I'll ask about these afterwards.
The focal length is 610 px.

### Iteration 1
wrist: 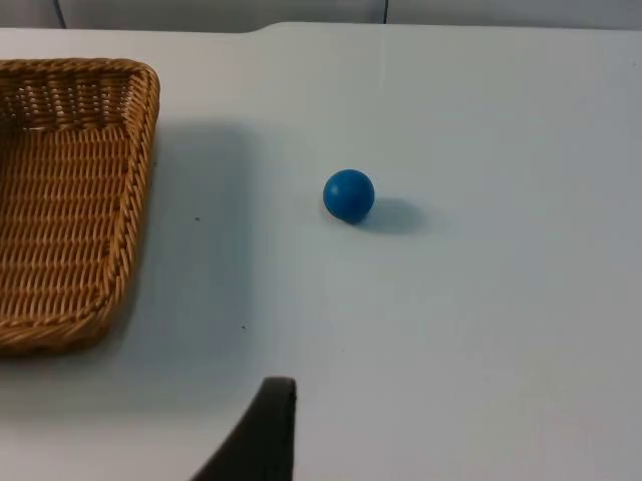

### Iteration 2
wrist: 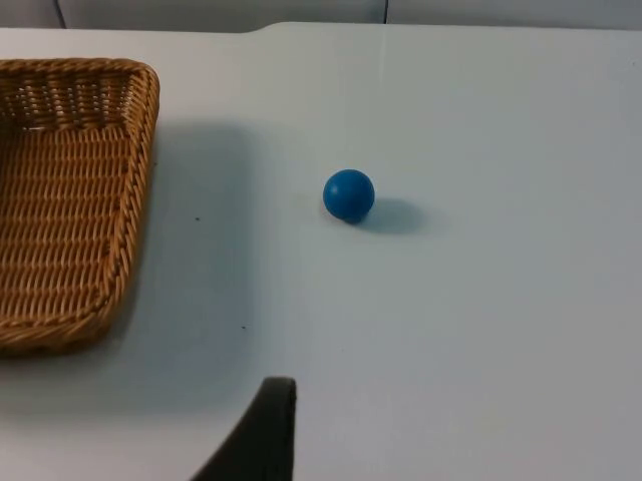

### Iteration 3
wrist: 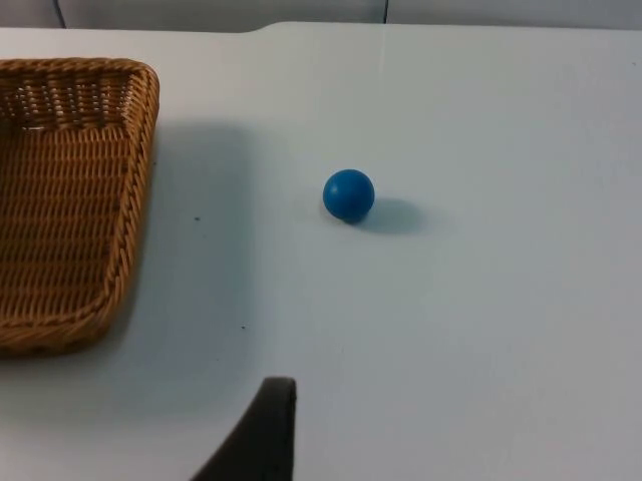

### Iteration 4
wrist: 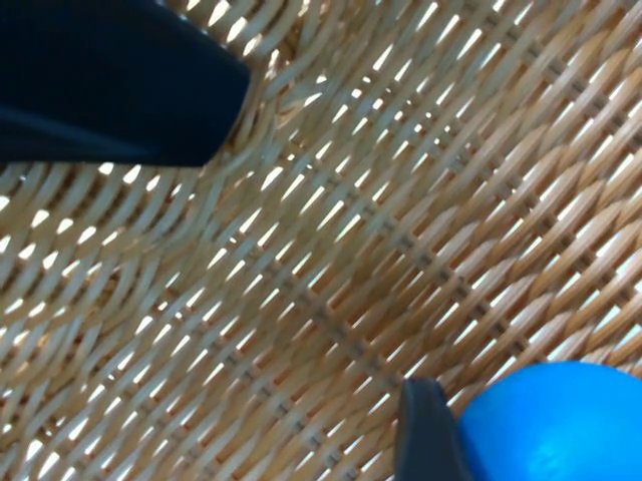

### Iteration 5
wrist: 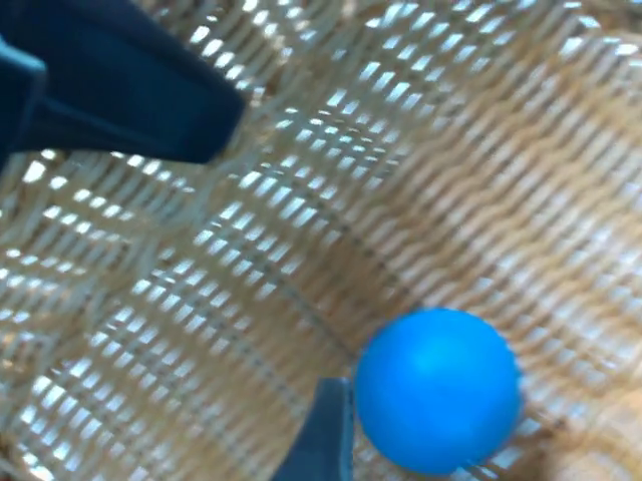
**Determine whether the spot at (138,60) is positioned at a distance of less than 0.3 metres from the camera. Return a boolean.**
true

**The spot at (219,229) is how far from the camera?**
0.202 metres

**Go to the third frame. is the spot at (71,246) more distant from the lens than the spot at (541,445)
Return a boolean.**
true

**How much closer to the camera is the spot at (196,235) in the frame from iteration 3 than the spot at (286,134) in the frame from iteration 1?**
0.091 metres

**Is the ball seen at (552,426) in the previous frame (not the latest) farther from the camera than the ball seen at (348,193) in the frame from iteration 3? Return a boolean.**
false

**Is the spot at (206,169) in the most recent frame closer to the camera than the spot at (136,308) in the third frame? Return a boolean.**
true

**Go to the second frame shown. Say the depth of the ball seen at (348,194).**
0.501 metres

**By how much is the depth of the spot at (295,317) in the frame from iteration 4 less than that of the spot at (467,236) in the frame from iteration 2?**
0.362 metres

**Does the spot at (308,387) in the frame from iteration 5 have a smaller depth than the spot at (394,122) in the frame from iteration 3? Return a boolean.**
true

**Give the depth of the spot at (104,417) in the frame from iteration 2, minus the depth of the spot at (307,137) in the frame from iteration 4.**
0.257 metres

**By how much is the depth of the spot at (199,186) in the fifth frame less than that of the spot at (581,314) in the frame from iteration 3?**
0.272 metres

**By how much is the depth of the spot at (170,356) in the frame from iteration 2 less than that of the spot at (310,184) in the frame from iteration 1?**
0.121 metres

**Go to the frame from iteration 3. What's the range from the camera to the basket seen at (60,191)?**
0.534 metres

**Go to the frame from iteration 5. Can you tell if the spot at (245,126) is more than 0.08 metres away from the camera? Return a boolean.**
true

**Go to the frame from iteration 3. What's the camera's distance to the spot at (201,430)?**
0.404 metres

